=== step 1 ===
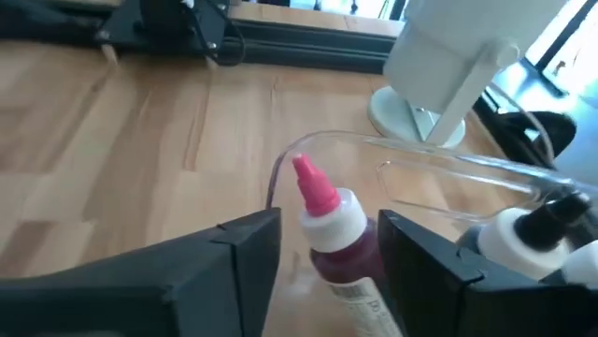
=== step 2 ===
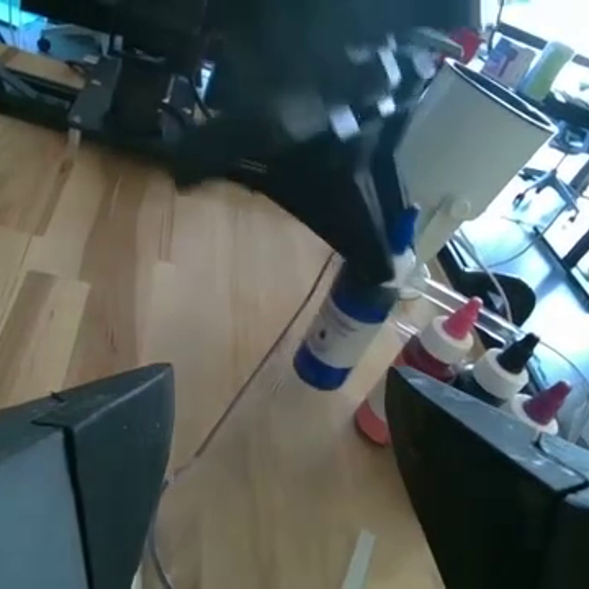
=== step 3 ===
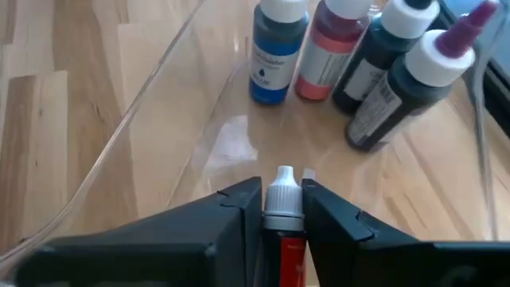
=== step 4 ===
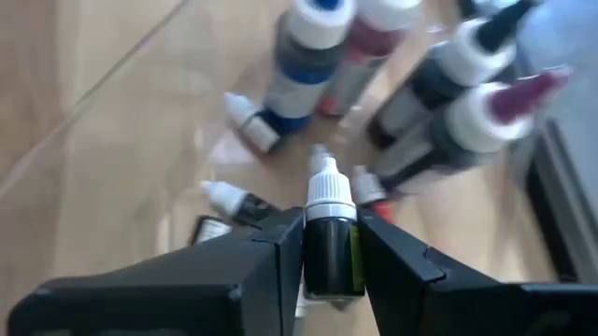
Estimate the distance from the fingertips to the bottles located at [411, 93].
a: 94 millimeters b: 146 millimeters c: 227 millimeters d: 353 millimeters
a

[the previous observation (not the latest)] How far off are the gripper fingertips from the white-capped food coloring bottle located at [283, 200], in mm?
18 millimeters

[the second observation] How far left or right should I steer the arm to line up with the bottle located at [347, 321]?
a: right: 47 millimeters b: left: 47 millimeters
a

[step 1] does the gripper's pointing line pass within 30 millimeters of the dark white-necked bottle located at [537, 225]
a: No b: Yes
a

